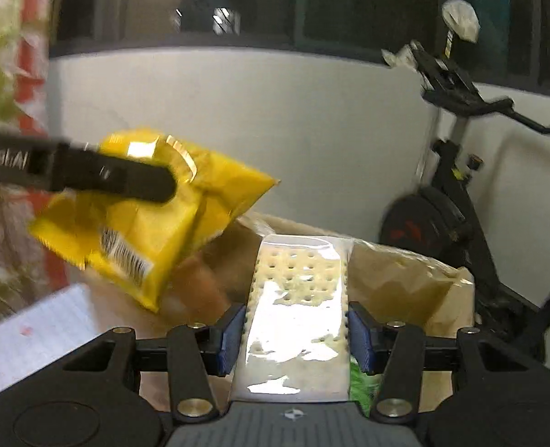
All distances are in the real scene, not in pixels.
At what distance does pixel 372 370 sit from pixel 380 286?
222 millimetres

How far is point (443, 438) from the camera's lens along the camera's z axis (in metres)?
0.044

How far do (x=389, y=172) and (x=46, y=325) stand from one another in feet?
4.281

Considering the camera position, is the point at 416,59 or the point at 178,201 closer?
the point at 178,201

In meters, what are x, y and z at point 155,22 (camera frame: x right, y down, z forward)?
(-0.452, -0.741, 1.048)

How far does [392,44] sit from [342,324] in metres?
1.549

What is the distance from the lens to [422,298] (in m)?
0.284

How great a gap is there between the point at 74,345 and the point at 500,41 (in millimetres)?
1745

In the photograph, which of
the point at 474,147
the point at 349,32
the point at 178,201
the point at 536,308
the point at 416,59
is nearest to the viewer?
the point at 178,201

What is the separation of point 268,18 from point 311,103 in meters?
0.399

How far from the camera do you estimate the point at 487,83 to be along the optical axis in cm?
113.2

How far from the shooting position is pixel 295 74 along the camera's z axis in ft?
3.679

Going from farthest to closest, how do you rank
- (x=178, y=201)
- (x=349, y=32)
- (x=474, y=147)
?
(x=349, y=32), (x=474, y=147), (x=178, y=201)

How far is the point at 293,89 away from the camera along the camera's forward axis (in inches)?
44.84

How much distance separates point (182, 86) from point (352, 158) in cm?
68.8

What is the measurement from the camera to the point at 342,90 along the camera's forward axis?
46.91 inches

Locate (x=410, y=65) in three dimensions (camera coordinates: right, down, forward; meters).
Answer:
(0.566, -0.673, 1.254)

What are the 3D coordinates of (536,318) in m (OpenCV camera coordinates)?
(0.673, 0.245, 0.668)

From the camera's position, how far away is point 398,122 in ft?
4.258

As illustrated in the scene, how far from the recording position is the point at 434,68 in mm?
911

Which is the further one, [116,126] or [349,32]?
[349,32]

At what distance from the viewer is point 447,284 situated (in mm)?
271

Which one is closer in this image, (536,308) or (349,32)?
(536,308)
